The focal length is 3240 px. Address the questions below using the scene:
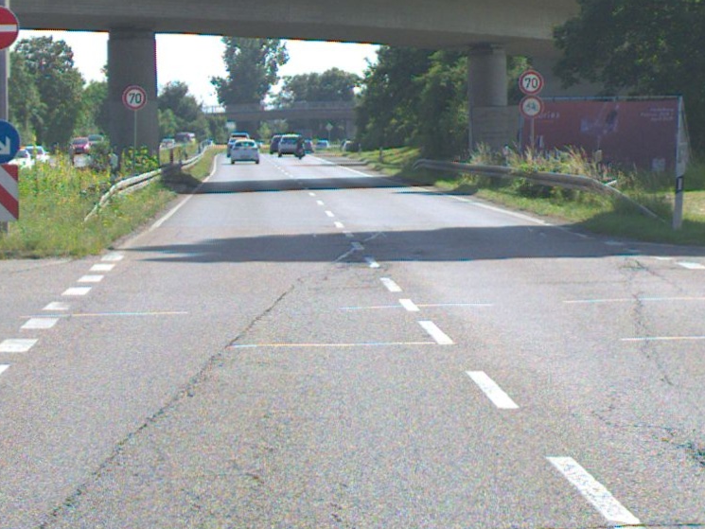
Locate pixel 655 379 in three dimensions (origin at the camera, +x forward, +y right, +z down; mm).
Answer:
(20632, 1919, 728)

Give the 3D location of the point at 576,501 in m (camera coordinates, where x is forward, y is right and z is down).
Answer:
(13.71, 0.95, 0.99)

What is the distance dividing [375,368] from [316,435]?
191 inches

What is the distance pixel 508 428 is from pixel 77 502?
161 inches

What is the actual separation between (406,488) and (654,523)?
171cm

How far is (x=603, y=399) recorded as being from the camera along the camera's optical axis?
752 inches

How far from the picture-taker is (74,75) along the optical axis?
140 feet

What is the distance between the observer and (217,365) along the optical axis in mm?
22106

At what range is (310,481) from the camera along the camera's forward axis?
14.5 metres

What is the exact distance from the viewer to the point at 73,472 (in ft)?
49.0

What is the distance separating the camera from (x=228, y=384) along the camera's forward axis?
20.4 metres

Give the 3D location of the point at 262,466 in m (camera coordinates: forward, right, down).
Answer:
(15.27, -0.42, 0.94)

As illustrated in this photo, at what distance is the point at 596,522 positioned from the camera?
1289 cm

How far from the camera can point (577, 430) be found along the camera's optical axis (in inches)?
668

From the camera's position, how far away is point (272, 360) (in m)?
22.4
